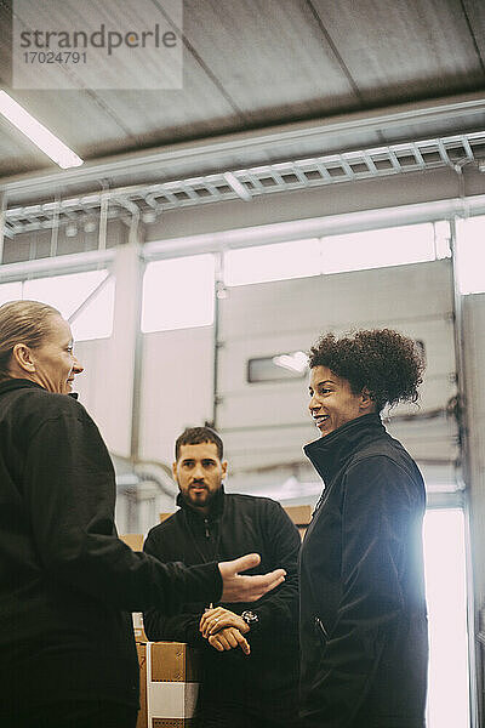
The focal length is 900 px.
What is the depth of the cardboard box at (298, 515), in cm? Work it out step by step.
Endpoints: (285, 510), (312, 510)
Actual size ~ 11.6 cm
Size in the image = 312 - 285 = 27 px
Depth = focal length * actual size / size in the image = 900 * 11.6 / 27 = 386.7 cm
